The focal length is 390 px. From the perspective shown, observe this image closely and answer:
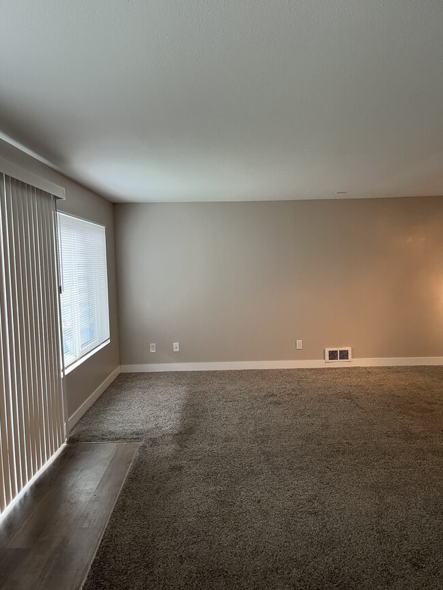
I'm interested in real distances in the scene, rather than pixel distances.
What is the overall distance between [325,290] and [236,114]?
3.60 meters

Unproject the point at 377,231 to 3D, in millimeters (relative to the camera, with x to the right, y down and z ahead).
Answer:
(2132, -876, 5280)

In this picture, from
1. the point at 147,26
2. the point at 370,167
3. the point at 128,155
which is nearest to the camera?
the point at 147,26

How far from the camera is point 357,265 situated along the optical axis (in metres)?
5.31

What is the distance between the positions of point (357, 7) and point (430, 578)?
2.37 meters

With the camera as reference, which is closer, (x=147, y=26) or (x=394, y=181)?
(x=147, y=26)

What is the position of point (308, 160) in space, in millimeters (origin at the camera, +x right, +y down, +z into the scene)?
(718, -1111, 3171)

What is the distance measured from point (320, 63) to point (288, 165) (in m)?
1.72

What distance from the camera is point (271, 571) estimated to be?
1834 millimetres

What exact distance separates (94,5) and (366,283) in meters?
4.81

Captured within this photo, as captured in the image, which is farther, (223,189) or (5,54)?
(223,189)

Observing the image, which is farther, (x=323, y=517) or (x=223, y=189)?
(x=223, y=189)

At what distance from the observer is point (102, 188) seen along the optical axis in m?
4.17

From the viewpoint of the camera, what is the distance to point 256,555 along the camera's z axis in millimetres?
1935

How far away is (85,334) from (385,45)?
141 inches

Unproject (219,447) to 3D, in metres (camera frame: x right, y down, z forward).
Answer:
(-0.01, 1.22, 3.09)

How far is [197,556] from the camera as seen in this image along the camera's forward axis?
6.33ft

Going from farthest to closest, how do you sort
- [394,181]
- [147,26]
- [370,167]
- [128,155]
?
[394,181] > [370,167] > [128,155] > [147,26]

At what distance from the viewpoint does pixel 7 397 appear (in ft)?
7.66

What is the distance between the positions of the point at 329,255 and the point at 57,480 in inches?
163

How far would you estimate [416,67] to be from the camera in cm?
168

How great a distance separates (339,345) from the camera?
5.39m

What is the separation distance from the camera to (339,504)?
2.34 m
